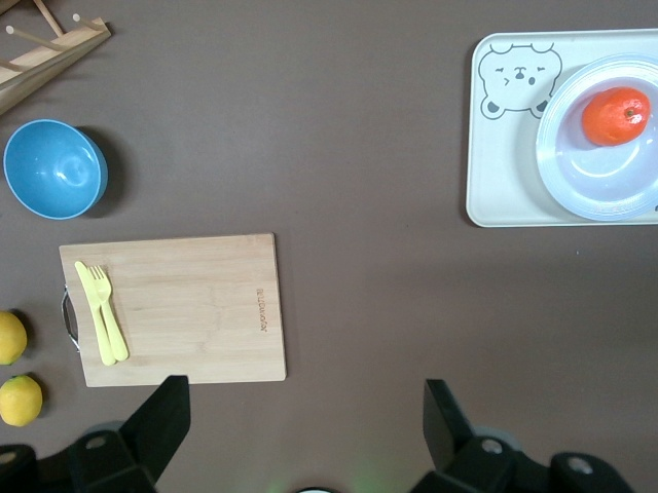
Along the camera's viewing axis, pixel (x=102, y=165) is 0.552 meters out.
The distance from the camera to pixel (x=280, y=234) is 0.607 meters.
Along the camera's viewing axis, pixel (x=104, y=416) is 0.675 meters out.
